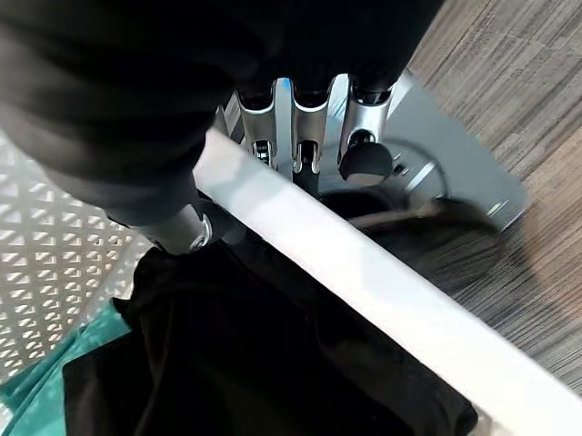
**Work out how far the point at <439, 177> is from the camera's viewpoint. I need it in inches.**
13.5 inches

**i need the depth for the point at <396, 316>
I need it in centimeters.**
9.1 centimeters

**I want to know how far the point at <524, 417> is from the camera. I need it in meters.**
0.093 meters

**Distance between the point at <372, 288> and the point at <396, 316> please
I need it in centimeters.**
1.2 centimeters

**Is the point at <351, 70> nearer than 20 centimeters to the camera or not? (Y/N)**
Y

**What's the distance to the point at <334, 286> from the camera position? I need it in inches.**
3.6 inches

